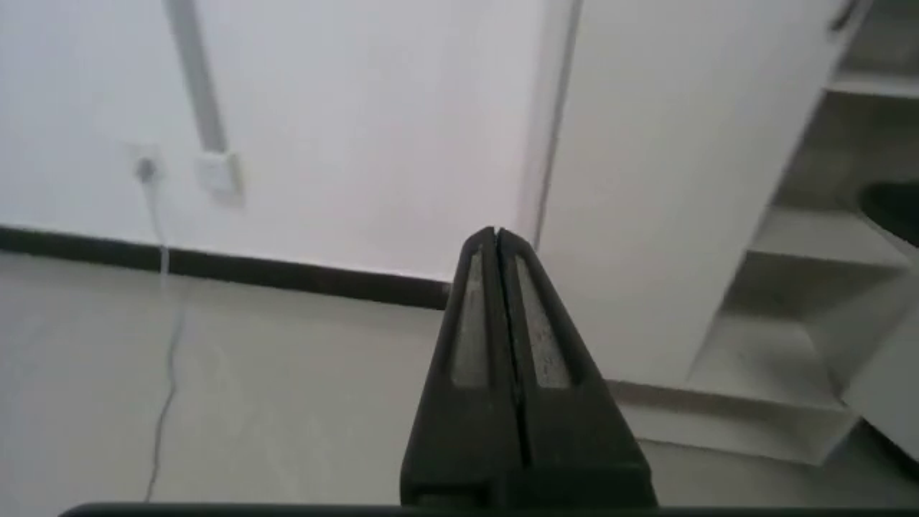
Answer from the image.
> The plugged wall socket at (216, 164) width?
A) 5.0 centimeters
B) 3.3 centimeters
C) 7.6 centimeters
C
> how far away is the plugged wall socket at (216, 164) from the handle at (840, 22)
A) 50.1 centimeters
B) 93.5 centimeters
B
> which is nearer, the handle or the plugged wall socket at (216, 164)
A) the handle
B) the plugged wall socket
A
